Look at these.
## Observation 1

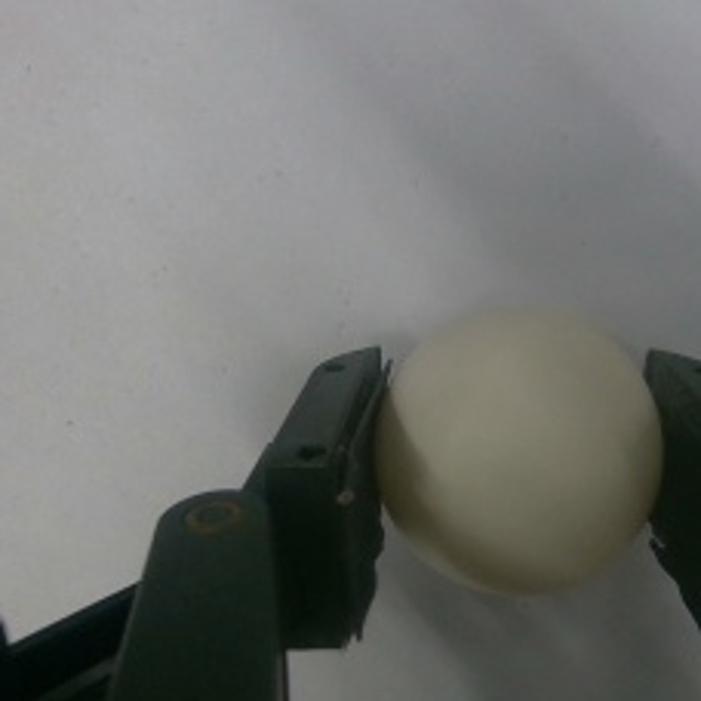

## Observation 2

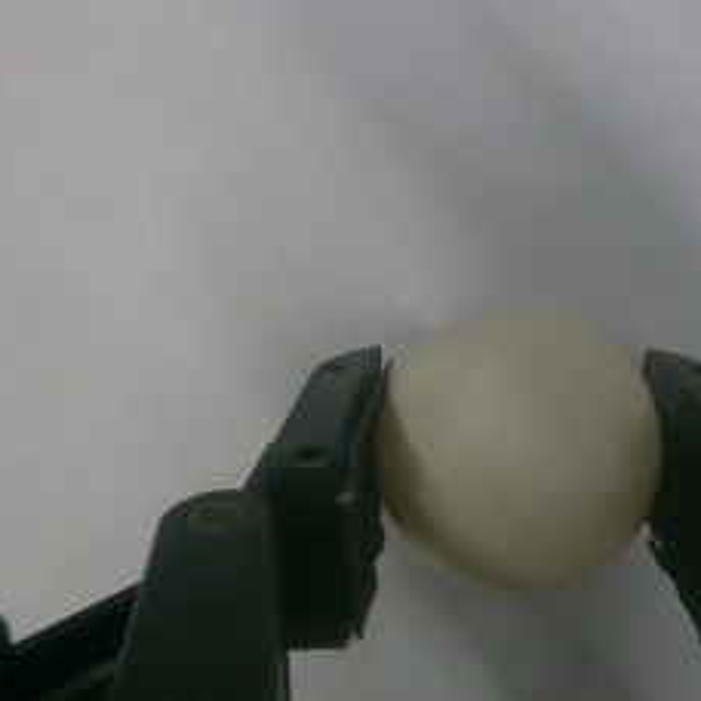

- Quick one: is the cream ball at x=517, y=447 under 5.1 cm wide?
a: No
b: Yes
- b
